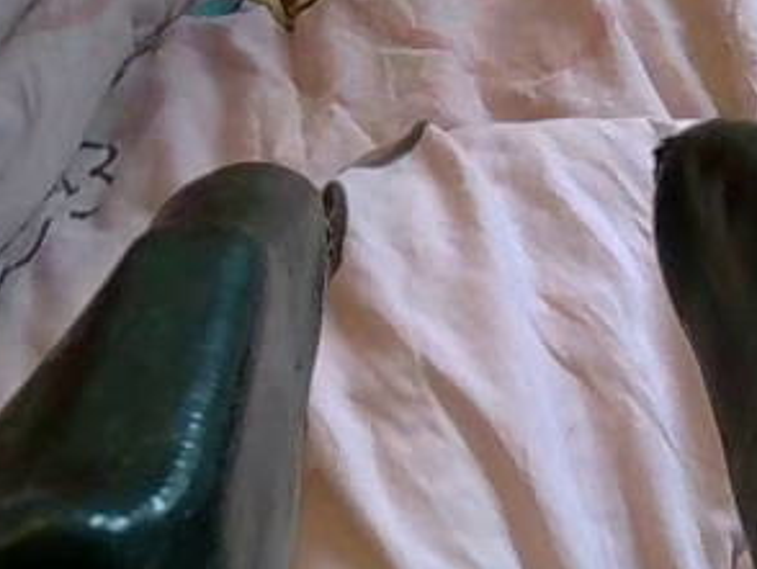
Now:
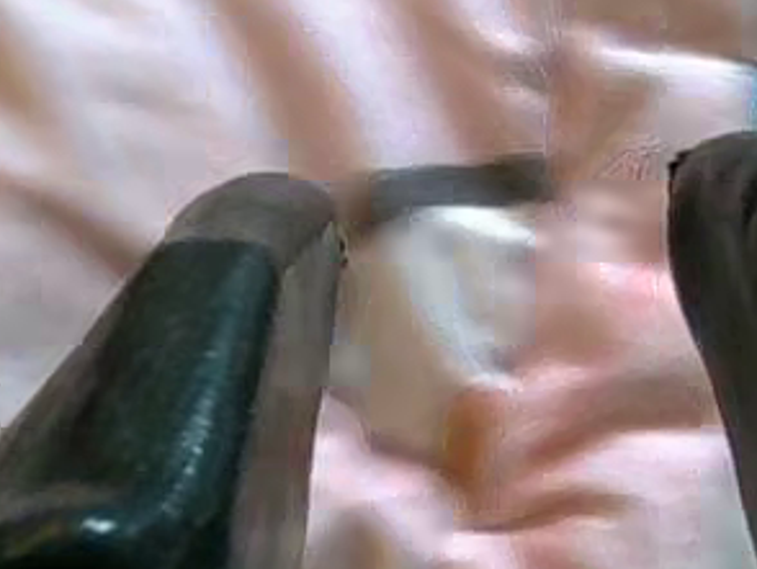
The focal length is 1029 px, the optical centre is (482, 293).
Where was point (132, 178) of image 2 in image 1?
out of view
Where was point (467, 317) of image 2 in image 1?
out of view
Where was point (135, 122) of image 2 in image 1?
out of view
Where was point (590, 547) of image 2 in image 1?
out of view
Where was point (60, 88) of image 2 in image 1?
out of view
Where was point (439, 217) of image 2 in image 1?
out of view
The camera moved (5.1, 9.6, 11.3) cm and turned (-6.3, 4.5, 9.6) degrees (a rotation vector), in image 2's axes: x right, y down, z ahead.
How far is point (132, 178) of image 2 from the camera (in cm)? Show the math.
Match in image 1: out of view, so can't triangulate
Estimated depth: about 17.4 cm
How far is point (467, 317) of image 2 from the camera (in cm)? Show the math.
Match in image 1: out of view, so can't triangulate
Estimated depth: about 19.6 cm
